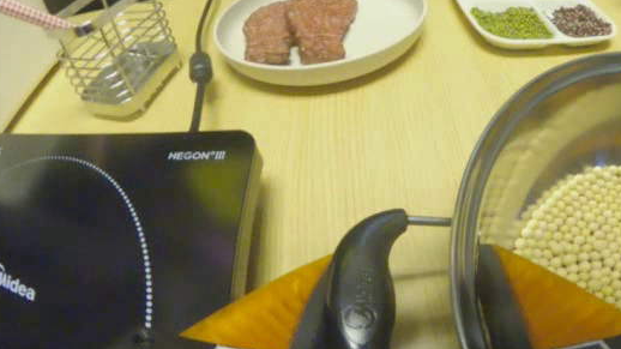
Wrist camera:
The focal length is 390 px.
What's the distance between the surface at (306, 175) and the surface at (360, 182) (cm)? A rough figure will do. About 4 centimetres
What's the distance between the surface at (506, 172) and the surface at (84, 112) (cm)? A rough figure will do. About 41 centimetres
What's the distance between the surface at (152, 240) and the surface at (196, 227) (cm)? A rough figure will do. About 2 centimetres
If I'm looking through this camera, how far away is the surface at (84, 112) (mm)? About 368 millimetres
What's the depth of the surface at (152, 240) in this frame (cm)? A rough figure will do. About 17 centimetres
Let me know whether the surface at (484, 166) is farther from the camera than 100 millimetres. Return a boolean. True
